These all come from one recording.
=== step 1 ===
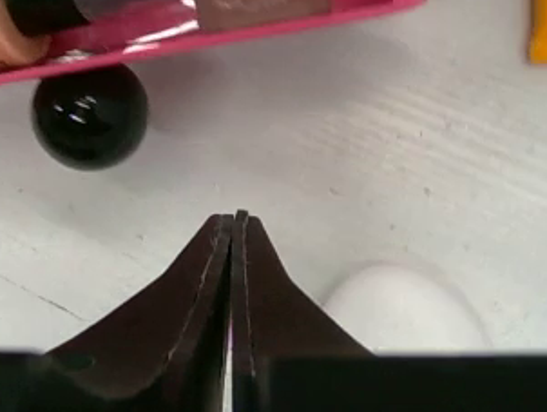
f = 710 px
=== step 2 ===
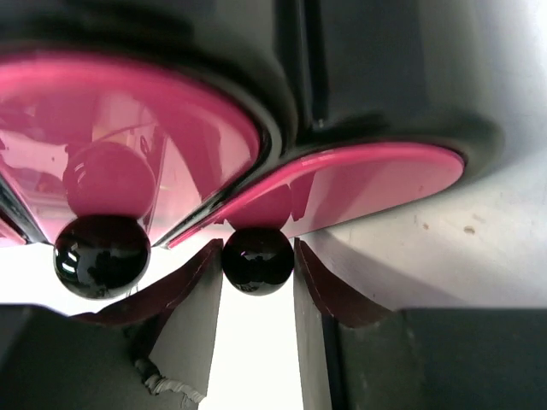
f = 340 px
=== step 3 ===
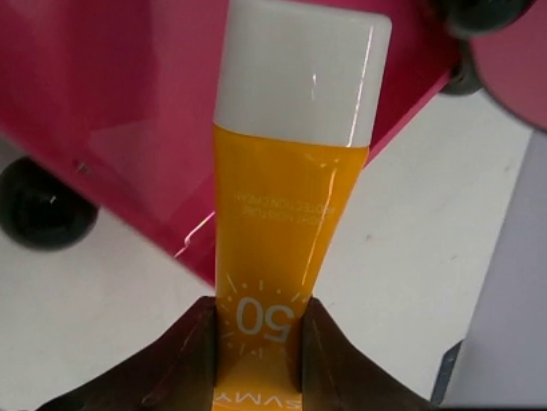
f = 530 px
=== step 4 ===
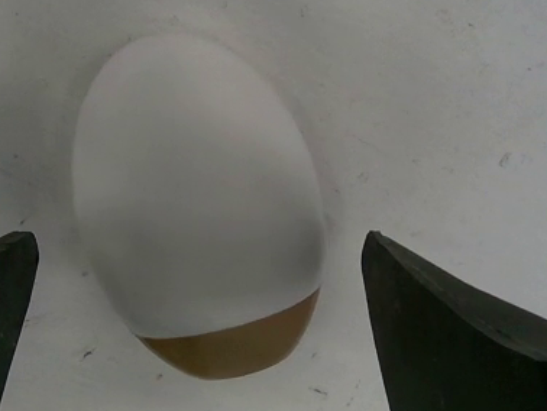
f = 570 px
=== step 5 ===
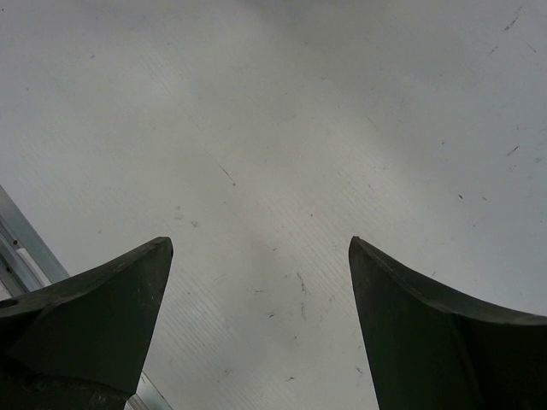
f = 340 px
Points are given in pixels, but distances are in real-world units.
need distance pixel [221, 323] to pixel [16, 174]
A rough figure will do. 9 in
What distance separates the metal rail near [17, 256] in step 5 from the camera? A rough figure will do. 11 in
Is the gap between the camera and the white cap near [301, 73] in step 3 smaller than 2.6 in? no
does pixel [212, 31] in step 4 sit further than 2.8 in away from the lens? yes
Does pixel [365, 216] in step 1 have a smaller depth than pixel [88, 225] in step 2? no
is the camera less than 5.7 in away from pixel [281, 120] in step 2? yes
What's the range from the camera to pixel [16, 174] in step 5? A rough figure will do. 11 in
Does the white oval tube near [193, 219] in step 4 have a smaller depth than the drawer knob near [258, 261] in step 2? no
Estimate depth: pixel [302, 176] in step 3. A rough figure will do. 4 in
